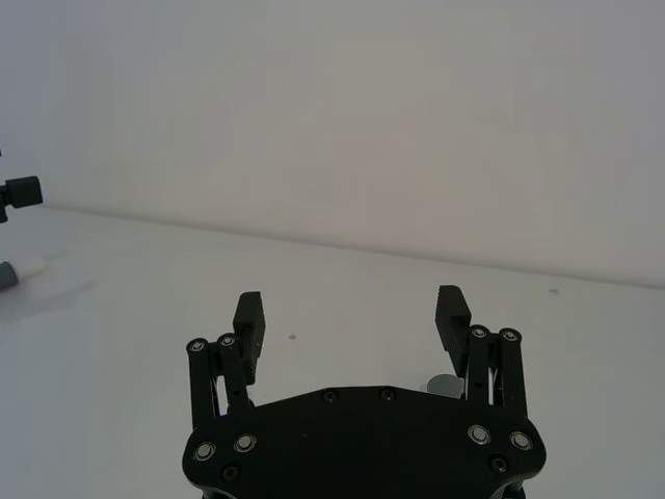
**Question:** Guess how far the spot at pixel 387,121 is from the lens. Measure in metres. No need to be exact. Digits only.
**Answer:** 0.38

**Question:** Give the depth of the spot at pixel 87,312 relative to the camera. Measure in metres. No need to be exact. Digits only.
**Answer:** 0.35

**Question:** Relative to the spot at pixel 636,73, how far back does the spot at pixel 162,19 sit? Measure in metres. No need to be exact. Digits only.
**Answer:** 0.06

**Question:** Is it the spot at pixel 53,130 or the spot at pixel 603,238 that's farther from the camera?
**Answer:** spot at pixel 53,130

